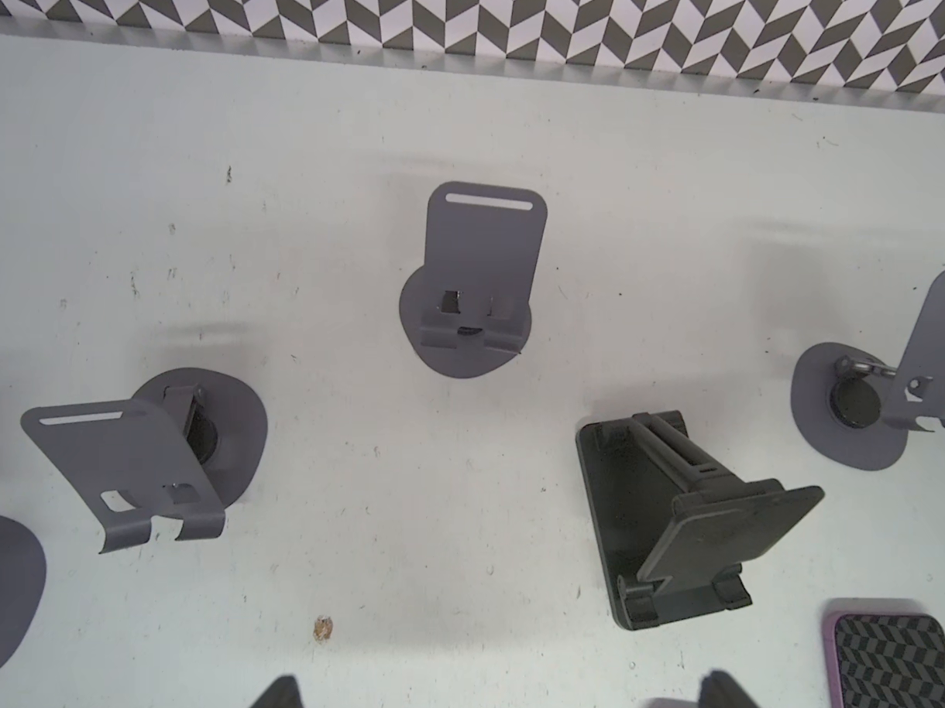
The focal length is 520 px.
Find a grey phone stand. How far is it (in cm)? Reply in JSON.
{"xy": [857, 401], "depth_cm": 34.7}
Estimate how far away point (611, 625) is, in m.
0.299
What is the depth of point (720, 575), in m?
0.281
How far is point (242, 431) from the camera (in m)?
0.308
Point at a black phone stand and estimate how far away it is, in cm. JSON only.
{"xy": [682, 521], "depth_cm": 21.3}
